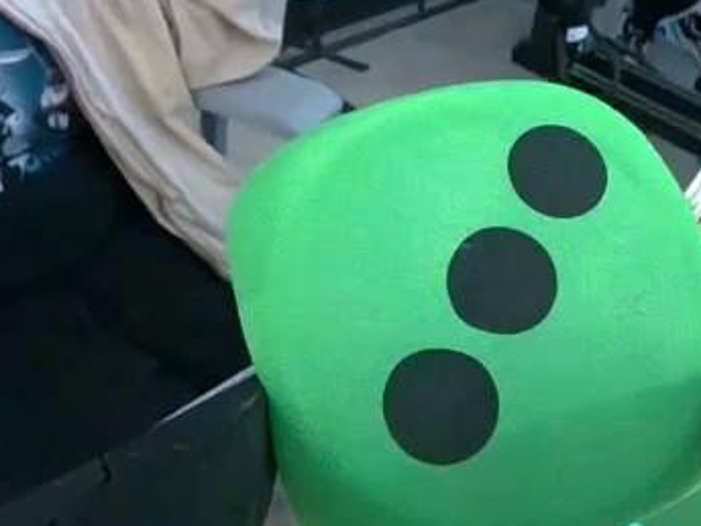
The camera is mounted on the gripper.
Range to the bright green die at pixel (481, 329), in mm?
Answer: The bright green die at pixel (481, 329) sits 99 millimeters from the camera.
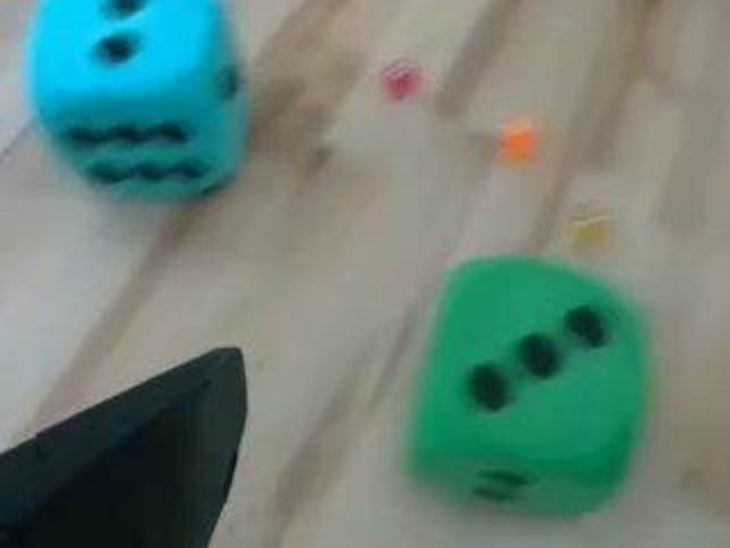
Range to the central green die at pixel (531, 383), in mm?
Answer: The central green die at pixel (531, 383) sits 247 millimeters from the camera.
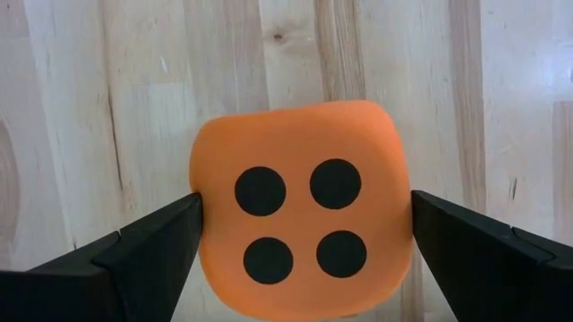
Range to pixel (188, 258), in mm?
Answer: Pixel (188, 258) sits 92 millimeters from the camera.
